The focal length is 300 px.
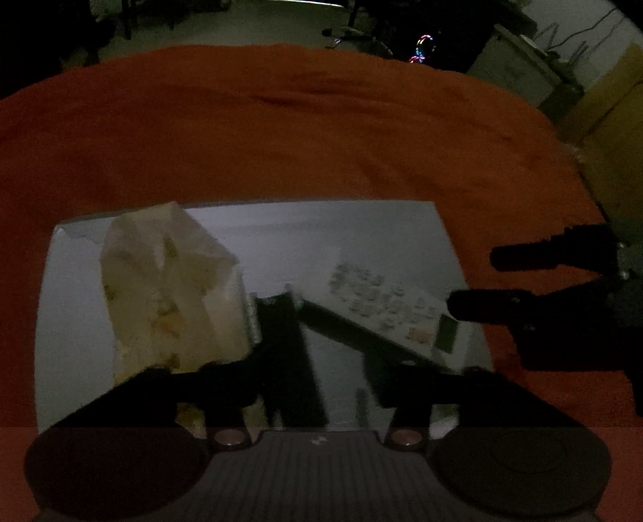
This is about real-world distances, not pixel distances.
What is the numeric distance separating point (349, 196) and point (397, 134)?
148 mm

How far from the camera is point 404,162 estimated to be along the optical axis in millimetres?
332

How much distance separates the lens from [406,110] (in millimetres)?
387

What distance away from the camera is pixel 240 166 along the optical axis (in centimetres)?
27.5

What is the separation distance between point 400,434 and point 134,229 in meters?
0.132

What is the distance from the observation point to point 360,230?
235mm

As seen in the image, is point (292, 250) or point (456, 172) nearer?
point (292, 250)

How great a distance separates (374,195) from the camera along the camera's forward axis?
0.297 metres

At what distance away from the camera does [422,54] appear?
2.920 feet

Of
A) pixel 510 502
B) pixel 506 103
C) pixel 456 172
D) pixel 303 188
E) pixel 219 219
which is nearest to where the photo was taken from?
pixel 510 502

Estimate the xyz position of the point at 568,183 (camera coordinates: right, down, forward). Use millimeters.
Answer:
(529, -210, 456)

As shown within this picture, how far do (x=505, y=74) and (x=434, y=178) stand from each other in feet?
2.776

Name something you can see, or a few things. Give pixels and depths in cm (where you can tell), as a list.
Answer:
- cardboard box [615,100]
- white remote [386,305]
- orange cloth [281,140]: 30.3 cm
- white tray [301,233]: 22.3 cm
- cream tissue pack [168,289]

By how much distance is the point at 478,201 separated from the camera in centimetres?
33.6

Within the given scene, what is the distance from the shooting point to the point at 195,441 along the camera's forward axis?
0.184ft

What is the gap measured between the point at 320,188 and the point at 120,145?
0.780ft

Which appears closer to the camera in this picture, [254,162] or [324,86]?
[254,162]

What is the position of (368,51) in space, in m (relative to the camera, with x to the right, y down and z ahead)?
(0.251, -1.297, 1.314)
